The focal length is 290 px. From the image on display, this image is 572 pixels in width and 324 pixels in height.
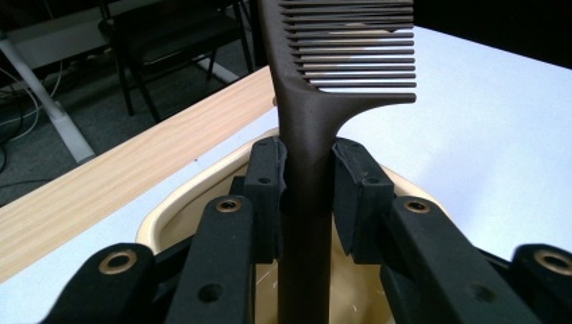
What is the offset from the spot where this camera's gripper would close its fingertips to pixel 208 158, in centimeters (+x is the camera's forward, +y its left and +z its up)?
(15.5, 8.0, 0.5)

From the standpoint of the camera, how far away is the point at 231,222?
0.221 feet

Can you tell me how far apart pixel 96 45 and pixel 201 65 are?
480mm

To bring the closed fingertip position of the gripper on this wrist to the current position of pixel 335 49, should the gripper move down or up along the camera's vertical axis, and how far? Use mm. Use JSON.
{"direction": "up", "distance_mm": 42}

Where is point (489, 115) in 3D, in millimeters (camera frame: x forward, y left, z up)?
(302, -211, 49)

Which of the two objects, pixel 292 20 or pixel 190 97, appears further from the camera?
pixel 190 97

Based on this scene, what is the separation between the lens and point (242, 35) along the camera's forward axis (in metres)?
1.067

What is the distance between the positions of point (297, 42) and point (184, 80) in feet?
5.218

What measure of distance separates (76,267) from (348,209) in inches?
8.10

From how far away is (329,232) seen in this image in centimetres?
10.8

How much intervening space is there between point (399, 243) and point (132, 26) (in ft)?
3.913

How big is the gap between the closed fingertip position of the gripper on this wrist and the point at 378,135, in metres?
0.190

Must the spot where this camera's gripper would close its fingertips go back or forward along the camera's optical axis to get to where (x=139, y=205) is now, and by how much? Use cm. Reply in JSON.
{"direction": "forward", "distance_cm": 12.2}

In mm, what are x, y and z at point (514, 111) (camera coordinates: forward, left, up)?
(306, -241, 54)

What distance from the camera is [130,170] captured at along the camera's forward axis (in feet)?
0.945

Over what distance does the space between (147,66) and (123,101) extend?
0.690 meters

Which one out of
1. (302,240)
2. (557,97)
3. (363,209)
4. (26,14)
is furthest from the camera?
(26,14)

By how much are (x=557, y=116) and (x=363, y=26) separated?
12.47 inches

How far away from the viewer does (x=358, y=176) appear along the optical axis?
8.3cm

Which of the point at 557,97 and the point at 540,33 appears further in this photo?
the point at 540,33

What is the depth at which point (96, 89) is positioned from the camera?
153.3 cm

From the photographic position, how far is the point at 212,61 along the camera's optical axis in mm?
1482

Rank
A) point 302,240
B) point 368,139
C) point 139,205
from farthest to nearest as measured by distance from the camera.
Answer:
point 368,139
point 139,205
point 302,240

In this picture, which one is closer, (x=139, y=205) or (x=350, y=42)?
(x=350, y=42)

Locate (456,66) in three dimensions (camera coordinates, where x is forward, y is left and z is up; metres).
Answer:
(0.367, -0.215, 0.120)

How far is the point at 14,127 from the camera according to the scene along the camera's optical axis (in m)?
1.326

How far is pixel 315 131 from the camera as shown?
10.1 centimetres
